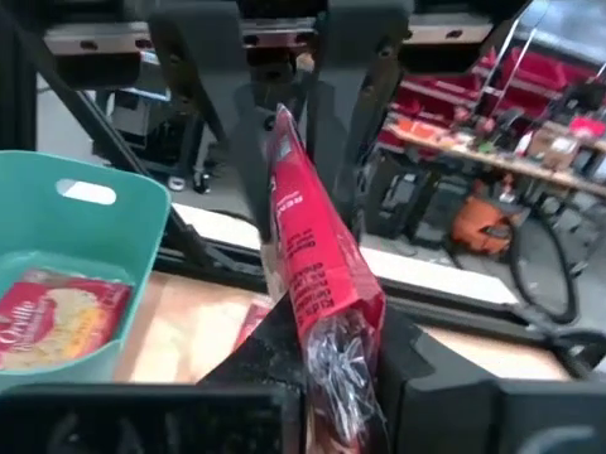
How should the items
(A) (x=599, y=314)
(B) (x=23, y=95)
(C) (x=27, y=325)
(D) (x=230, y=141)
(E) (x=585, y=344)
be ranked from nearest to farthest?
(D) (x=230, y=141) < (C) (x=27, y=325) < (B) (x=23, y=95) < (E) (x=585, y=344) < (A) (x=599, y=314)

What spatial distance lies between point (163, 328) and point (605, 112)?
4.589 meters

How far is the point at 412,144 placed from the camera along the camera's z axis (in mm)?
2933

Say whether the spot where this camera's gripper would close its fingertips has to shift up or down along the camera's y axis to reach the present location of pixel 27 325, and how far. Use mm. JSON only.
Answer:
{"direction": "down", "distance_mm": 64}

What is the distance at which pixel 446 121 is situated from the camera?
3.280m

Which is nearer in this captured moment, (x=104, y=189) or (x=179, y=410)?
(x=179, y=410)

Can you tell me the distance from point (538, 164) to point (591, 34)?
6.766 feet

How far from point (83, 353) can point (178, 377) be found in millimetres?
82

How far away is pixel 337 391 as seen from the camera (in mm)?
67

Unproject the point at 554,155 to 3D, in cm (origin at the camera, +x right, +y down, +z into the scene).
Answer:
(186.0, -52.9, 312.8)

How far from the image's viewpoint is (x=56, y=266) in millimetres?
426

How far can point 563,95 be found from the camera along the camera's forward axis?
12.385ft

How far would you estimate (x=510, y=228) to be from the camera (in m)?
2.825

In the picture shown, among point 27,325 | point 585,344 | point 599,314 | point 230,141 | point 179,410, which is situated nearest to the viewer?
point 179,410

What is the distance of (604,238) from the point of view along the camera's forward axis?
10.578 feet

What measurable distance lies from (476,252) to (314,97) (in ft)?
9.951

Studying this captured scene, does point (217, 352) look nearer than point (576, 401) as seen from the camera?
No

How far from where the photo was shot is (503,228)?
2845mm

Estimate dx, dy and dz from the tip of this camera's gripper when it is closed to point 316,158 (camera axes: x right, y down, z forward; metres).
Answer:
(0.000, -0.040, 0.017)

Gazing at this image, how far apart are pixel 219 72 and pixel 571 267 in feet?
11.086

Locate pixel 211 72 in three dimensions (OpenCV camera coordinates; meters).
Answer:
(-0.028, -0.048, 0.124)

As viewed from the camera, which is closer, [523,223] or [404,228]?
[404,228]

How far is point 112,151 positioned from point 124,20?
0.980 ft

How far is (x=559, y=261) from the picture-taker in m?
3.129

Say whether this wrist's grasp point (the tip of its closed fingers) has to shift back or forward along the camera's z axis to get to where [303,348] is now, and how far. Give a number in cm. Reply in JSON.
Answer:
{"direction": "back", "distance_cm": 4.0}

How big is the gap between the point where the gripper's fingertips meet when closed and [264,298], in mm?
387

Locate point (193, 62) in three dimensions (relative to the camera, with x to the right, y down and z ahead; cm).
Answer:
(-3.4, -5.1, 12.4)
